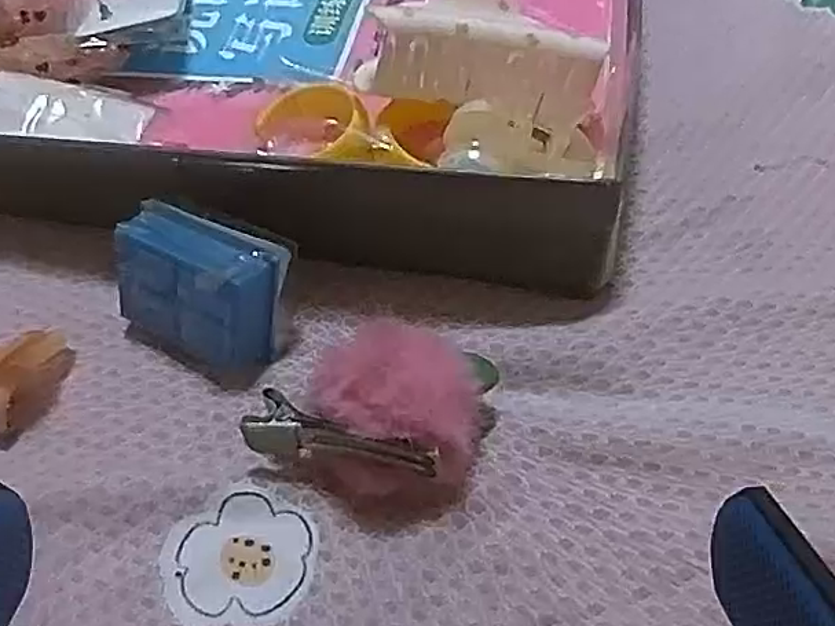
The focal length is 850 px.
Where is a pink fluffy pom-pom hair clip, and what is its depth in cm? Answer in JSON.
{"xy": [396, 428], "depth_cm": 16.7}
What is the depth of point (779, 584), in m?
0.087
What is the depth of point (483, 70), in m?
0.240
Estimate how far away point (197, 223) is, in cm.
21.3
